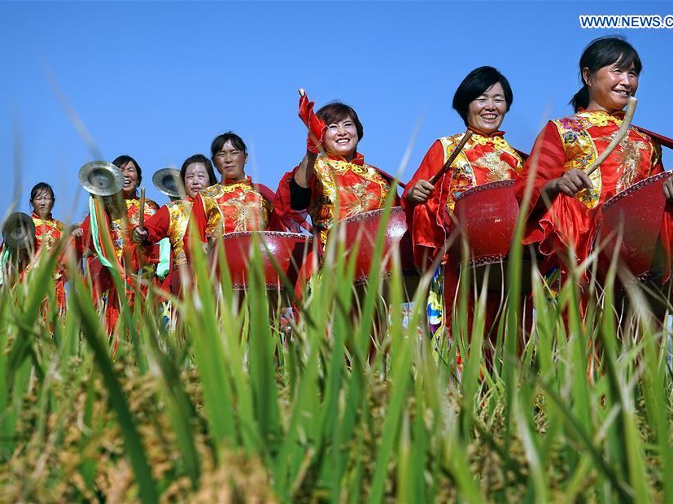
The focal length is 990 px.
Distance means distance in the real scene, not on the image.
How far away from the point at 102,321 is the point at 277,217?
12.1 feet

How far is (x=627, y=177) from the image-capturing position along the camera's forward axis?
3.27m

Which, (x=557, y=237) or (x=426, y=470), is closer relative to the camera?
(x=426, y=470)

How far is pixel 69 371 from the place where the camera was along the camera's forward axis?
1.30 meters

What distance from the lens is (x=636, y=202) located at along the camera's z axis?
2560 mm

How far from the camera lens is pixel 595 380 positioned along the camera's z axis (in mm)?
2089

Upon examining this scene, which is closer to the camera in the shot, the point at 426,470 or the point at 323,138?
the point at 426,470

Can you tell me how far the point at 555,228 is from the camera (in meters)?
2.95

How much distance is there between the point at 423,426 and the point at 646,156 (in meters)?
2.62

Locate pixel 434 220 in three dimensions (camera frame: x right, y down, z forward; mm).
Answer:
(360, -115, 3648)

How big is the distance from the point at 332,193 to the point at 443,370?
9.92 feet

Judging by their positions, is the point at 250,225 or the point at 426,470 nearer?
the point at 426,470

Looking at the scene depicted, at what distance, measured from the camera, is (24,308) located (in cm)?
157

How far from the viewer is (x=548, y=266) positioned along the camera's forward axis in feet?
10.8

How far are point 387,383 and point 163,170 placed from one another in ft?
20.9

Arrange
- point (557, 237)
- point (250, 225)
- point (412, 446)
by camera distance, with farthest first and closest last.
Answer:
point (250, 225), point (557, 237), point (412, 446)

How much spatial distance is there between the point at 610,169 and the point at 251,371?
2.49 metres

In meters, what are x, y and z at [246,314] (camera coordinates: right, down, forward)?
(-0.18, 0.12, 1.99)

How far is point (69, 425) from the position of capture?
1.10 m

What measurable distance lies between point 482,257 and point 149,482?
229 centimetres

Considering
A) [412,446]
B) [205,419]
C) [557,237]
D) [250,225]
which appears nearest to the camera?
[412,446]

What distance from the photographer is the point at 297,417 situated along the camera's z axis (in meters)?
0.94

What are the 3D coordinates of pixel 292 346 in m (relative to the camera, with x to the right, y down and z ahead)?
(-0.05, 0.11, 1.20)
